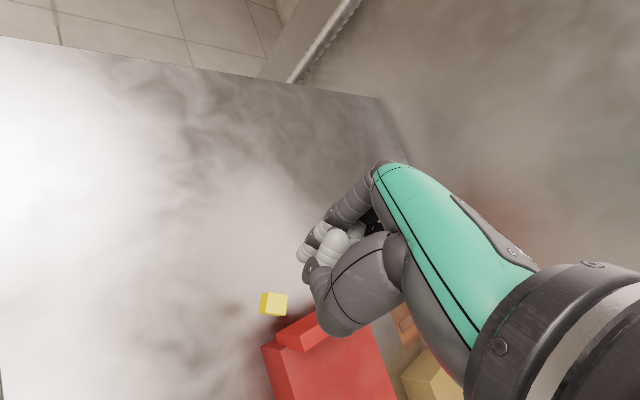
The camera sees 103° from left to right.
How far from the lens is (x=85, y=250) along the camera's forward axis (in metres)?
0.269

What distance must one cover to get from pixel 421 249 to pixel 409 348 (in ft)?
1.613

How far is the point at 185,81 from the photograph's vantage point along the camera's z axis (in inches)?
16.05

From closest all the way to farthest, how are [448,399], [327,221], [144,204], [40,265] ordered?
[327,221] < [40,265] < [144,204] < [448,399]

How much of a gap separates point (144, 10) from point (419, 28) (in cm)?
160.0

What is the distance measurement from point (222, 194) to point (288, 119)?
217 millimetres

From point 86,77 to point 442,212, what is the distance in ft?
1.460

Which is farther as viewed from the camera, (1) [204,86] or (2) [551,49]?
(2) [551,49]

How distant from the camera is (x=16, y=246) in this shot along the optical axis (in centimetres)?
24.2

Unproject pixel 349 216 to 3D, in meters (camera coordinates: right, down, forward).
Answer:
(0.018, 0.010, 0.159)

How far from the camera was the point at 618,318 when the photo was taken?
4.7cm

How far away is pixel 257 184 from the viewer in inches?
16.40

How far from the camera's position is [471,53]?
56.7 cm

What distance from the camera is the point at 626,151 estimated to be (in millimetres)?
425

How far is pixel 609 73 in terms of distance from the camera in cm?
42.6

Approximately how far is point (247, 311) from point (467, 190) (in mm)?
555

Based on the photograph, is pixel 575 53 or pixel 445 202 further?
pixel 575 53

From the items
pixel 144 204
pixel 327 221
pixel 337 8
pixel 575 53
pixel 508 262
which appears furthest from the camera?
pixel 337 8

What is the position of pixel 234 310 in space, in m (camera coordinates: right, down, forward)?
(-0.110, 0.142, 0.331)

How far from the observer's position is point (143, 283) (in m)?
0.287

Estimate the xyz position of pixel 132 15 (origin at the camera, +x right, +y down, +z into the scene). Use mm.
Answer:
(-1012, -996, 1388)

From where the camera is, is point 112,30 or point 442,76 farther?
point 112,30

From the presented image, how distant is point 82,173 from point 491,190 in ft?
2.349
